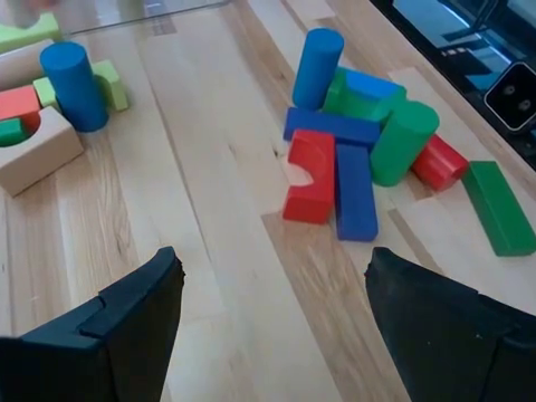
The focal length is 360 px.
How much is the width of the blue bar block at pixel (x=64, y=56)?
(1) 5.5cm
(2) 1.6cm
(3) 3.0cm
3
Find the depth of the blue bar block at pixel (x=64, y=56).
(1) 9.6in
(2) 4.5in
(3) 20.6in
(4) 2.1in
1
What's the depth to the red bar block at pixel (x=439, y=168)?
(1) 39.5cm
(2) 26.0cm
2
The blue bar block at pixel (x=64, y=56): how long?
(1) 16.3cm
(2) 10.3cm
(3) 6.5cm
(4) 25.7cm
3
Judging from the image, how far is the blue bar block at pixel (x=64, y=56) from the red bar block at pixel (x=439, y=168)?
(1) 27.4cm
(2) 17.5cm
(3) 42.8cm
1
